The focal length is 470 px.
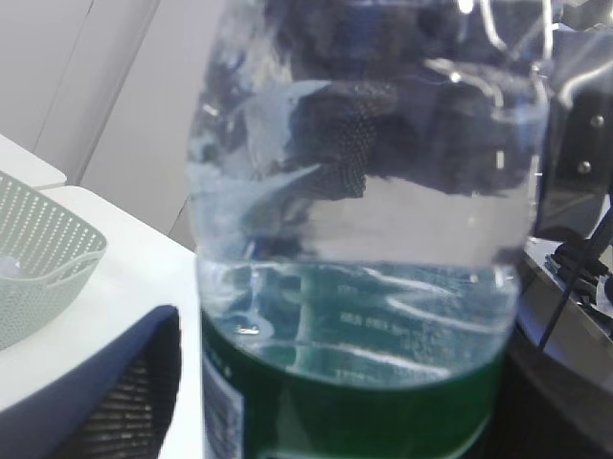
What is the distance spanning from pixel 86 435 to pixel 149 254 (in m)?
0.66

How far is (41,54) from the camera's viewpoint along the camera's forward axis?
1430 mm

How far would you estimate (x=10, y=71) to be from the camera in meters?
1.36

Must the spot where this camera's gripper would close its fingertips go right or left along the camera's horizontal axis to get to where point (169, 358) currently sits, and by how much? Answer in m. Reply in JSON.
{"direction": "left", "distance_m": 0.034}

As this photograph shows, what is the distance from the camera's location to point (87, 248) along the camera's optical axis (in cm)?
51.2

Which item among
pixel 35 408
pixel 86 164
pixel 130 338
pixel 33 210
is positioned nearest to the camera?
pixel 35 408

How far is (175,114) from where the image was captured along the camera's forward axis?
189.0 cm

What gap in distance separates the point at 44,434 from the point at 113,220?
0.72 metres

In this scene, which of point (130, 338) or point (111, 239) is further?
point (111, 239)

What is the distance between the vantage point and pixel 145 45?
1.82 meters

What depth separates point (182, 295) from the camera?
2.119ft

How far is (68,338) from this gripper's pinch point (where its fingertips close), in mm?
442

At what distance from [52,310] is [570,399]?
475 millimetres

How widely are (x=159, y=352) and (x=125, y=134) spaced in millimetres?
1961

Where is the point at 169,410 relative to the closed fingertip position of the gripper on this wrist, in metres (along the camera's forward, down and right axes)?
(-0.009, 0.015, -0.035)

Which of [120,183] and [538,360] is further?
[120,183]

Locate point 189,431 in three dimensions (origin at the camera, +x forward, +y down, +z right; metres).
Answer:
(0.449, 0.207, -0.112)

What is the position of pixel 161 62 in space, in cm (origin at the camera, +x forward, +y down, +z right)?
(183.5, -58.5, -56.5)

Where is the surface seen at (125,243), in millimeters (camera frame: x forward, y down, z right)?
(698, 44, -268)

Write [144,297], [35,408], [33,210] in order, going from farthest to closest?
[144,297]
[33,210]
[35,408]

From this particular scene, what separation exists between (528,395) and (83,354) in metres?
0.48

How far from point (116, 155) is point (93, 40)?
0.48 m

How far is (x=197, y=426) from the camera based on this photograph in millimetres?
459

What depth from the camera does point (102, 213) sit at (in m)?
0.74

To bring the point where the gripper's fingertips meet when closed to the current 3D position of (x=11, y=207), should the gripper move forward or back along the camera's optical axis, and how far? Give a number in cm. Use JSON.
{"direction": "forward", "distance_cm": 40.0}

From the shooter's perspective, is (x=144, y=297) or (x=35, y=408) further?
(x=144, y=297)

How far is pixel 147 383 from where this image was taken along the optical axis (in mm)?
98
